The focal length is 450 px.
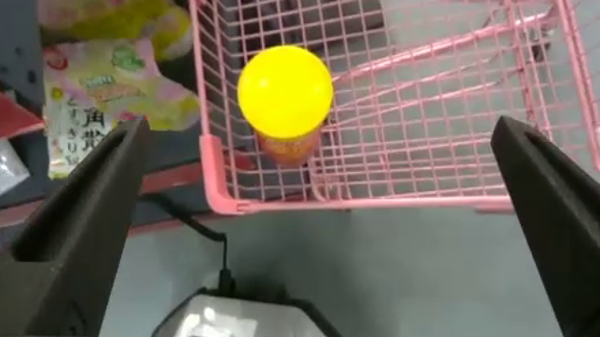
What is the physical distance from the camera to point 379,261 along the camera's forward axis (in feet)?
3.688

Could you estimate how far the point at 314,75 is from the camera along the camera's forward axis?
0.323 meters

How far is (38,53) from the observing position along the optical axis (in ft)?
0.882

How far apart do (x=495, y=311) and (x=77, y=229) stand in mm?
1162

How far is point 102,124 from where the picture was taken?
68.2cm

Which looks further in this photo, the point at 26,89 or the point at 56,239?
the point at 26,89

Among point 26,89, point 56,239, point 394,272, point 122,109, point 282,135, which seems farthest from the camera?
point 394,272

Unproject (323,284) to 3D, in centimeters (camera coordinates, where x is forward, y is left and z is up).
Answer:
(114.8, -6.0, -29.5)

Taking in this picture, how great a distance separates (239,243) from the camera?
1.186 metres

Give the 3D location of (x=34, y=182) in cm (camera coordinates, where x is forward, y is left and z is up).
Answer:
(72.9, 44.4, -2.3)

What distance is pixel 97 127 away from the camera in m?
0.683

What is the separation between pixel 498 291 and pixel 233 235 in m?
0.663

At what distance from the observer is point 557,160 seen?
0.339 feet

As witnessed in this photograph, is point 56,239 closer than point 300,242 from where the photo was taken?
Yes

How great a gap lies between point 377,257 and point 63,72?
834 mm

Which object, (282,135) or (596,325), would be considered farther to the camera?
(282,135)

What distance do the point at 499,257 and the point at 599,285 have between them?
43.10 inches

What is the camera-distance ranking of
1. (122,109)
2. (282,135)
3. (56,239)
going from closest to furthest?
(56,239), (282,135), (122,109)

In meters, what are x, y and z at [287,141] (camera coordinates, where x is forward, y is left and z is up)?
(0.332, 0.010, 0.020)

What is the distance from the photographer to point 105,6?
21.05 inches

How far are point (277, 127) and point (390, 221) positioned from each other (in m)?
0.847

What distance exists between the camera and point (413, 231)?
1110 millimetres

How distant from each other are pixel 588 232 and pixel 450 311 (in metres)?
1.108
